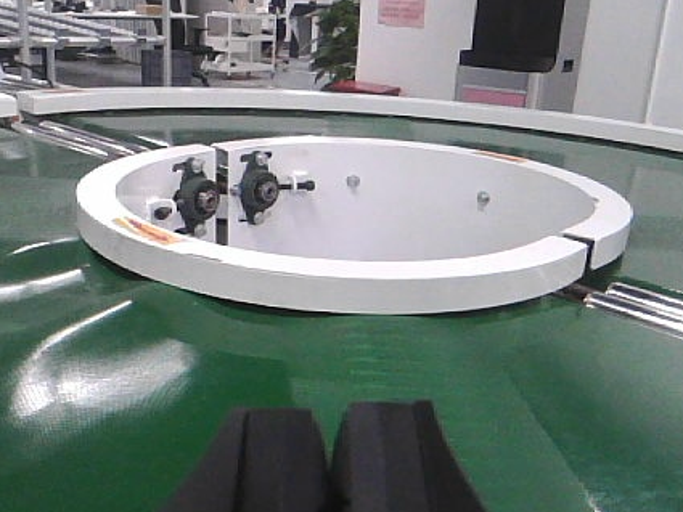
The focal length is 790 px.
**Question:** What distance is the conveyor at (x=26, y=437) from the camera at? (Use "can't see it" if it's out of view.)
**Answer:** About 43.0 cm

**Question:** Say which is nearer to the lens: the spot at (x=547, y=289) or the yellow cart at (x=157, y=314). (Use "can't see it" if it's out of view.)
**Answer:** can't see it

